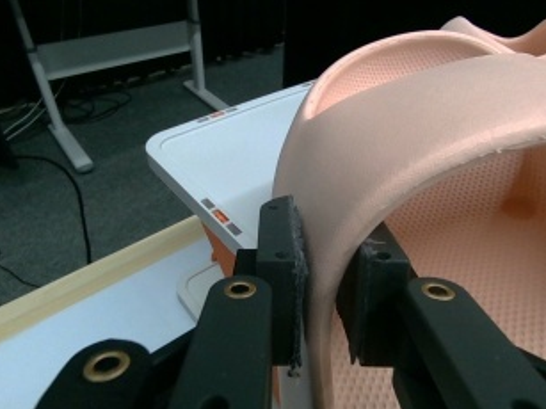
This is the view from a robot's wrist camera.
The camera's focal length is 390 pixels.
camera range to the surface at x=160, y=175 = 0.26 m
real distance the surface at x=285, y=306 to the surface at x=160, y=175 = 0.20 m
the surface at x=40, y=109 to the surface at x=397, y=68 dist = 2.11 m
far object the surface at x=285, y=306 vs the surface at x=260, y=88 = the surface at x=260, y=88
